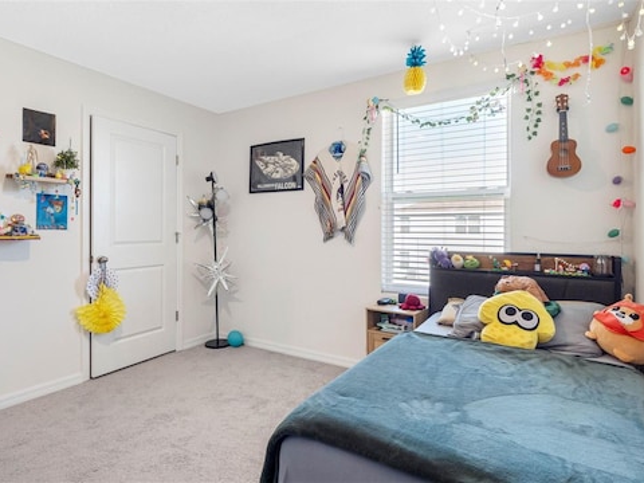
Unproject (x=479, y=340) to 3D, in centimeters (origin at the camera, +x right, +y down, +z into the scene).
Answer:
(84, 53, 221)

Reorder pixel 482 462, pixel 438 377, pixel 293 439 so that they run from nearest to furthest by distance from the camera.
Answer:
pixel 482 462
pixel 293 439
pixel 438 377

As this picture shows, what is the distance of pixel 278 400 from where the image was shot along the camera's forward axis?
274 centimetres

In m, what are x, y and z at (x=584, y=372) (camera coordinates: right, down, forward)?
(1.11, 0.56, 1.77)

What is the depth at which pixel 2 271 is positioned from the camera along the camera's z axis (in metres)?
2.51

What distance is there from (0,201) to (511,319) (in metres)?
3.25

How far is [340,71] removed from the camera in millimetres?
3246

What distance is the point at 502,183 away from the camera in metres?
2.95

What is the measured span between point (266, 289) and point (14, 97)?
8.41ft

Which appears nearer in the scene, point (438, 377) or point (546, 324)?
point (438, 377)

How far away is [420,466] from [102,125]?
10.8 feet

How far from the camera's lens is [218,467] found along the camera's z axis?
1945mm

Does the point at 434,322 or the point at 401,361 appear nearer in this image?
the point at 401,361

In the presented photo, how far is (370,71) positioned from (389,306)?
1902mm

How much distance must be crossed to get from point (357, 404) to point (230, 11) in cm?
226

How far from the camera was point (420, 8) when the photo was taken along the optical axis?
93.7 inches

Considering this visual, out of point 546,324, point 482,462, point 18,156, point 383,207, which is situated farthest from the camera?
point 383,207

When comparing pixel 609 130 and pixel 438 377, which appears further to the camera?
pixel 609 130

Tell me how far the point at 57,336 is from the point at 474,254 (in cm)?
315

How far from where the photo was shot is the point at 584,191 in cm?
268

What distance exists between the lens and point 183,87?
138 inches

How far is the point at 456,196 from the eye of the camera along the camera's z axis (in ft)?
10.1

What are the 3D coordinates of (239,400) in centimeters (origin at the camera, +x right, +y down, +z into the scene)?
(-58, 111, 272)
